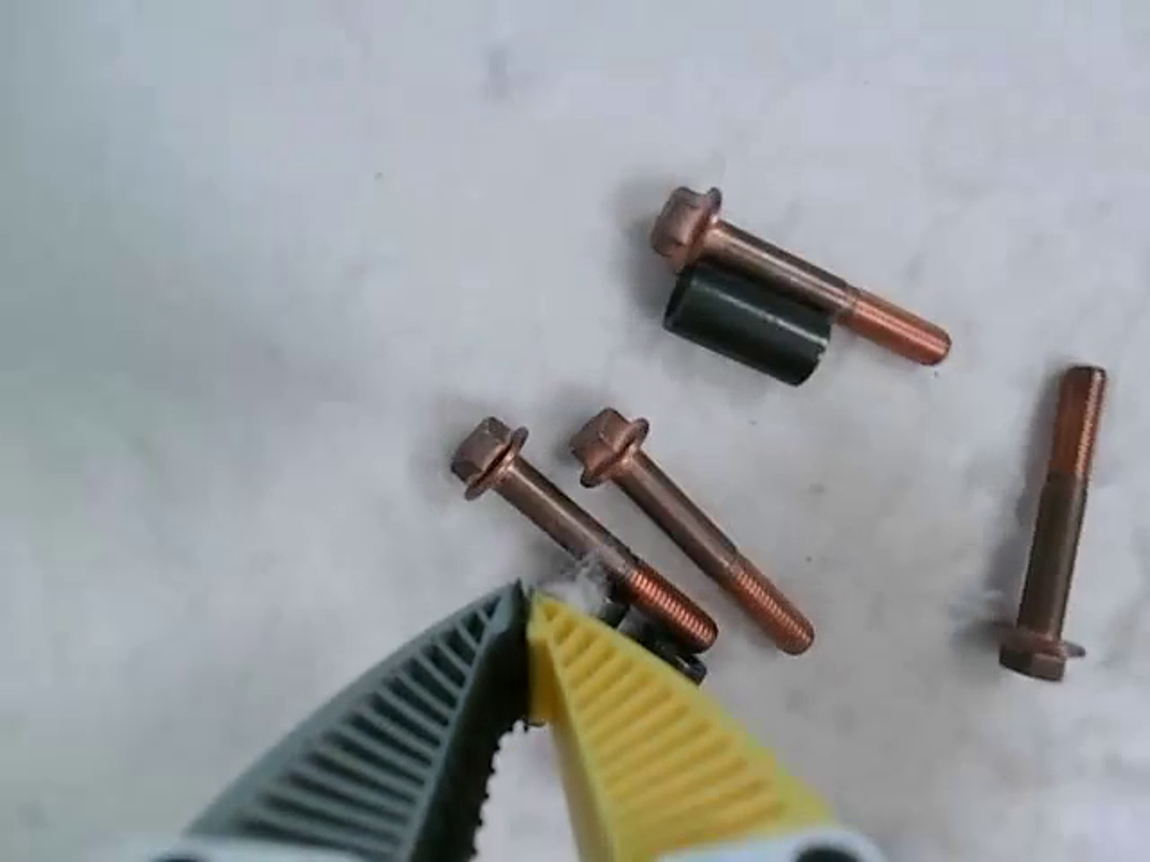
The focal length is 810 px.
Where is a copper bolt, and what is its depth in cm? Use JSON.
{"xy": [689, 232], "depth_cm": 17.9}
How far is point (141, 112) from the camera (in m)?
0.184
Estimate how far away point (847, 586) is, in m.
0.202
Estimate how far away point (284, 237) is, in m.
0.188
